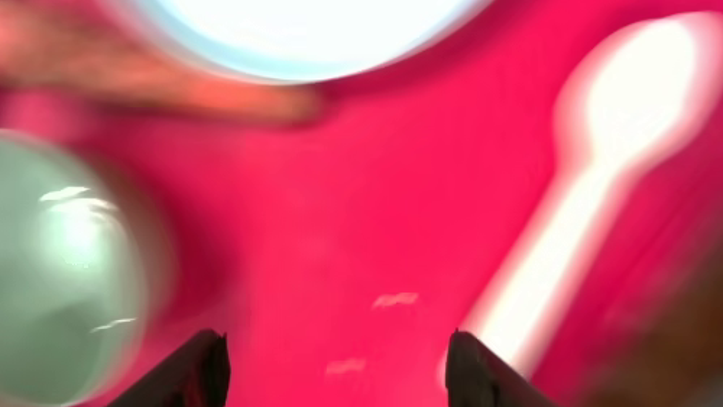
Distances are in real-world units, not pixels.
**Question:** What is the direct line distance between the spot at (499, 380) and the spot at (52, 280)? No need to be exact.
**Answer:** It comes to 23 cm.

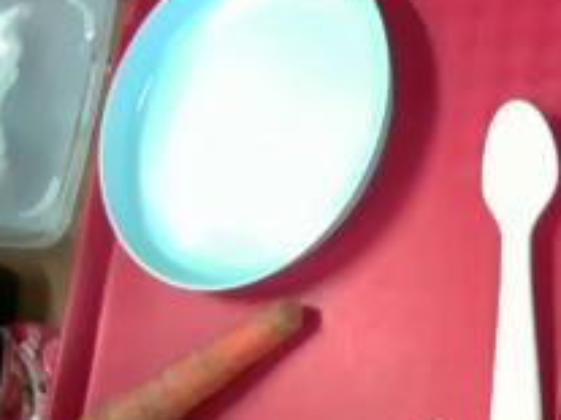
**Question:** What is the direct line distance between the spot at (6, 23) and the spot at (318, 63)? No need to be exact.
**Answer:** It comes to 18 cm.

